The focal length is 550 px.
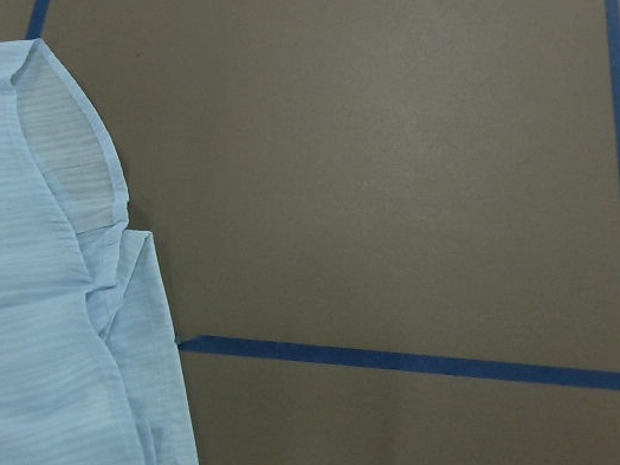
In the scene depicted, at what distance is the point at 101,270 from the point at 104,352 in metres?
0.047

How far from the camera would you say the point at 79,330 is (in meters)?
0.309

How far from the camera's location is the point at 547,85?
36.9 cm

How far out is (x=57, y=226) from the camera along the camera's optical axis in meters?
0.327

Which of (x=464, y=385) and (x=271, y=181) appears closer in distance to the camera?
(x=464, y=385)

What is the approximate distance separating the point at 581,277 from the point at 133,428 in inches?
10.72

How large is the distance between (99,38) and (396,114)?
20.8 cm

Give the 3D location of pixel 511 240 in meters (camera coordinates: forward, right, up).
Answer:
(0.336, 0.123, -0.005)

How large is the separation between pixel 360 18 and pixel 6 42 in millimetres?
242

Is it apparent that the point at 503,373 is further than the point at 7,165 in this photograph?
No

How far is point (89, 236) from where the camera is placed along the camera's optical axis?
12.84 inches

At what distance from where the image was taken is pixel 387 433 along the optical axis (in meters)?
0.300

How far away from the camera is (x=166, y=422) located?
296mm

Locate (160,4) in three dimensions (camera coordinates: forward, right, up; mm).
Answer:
(378, -104, 159)

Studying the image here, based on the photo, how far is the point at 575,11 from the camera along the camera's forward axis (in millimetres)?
387

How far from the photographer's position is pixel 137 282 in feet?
1.042

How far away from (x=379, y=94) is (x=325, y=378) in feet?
0.609

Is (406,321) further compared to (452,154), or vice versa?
(452,154)

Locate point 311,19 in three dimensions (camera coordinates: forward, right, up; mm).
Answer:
(378, 1, 148)

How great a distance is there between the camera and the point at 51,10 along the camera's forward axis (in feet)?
1.224

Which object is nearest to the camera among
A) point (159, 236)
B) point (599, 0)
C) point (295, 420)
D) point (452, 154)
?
point (295, 420)

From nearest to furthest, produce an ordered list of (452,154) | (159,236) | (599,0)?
(159,236), (452,154), (599,0)

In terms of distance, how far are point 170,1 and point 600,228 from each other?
0.321 metres
